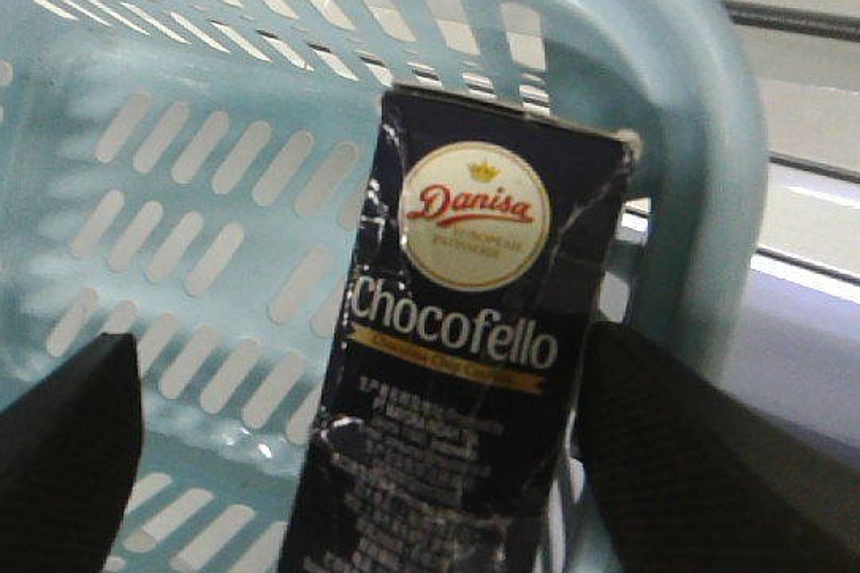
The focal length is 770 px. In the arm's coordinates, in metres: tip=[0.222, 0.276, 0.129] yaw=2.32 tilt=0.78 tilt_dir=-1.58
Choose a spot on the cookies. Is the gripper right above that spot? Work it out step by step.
Cookies: pixel (460, 360)
Spot straight below the gripper: (357, 385)
Error right in the image ~ 0.017 m
Error up in the image ~ 0.005 m
Image right, in the arm's axes = (cos(yaw), sin(yaw)) = (cos(2.32), sin(2.32)) = (-0.681, 0.732)
Image up, in the arm's axes = (-sin(yaw), cos(yaw)) = (-0.732, -0.681)
Move = error right * image right + error up * image up = 0.017 * (-0.681, 0.732) + 0.005 * (-0.732, -0.681) = (-0.015, 0.009) m
New position = tip + move = (0.222, 0.276) + (-0.015, 0.009) = (0.207, 0.285) m
Length of the move = sqrt((-0.015)**2 + 0.009**2) = 0.017 m
Lined up (within 0.02 m)? 0.017 < 0.02, so yes
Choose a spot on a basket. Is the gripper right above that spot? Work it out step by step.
Basket: pixel (87, 154)
Spot straight below the gripper: (357, 385)
Error right in the image ~ -0.201 m
Error up in the image ~ 0.071 m
Image right, in the arm's axes = (cos(yaw), sin(yaw)) = (cos(2.32), sin(2.32)) = (-0.681, 0.732)
Image up, in the arm's axes = (-sin(yaw), cos(yaw)) = (-0.732, -0.681)
Move = error right * image right + error up * image up = -0.201 * (-0.681, 0.732) + 0.071 * (-0.732, -0.681) = (0.085, -0.195) m
New position = tip + move = (0.222, 0.276) + (0.085, -0.195) = (0.307, 0.081) m
Length of the move = sqrt(0.085**2 + (-0.195)**2) = 0.213 m
Lined up (within 0.02 m)? 0.213 >= 0.02, so no
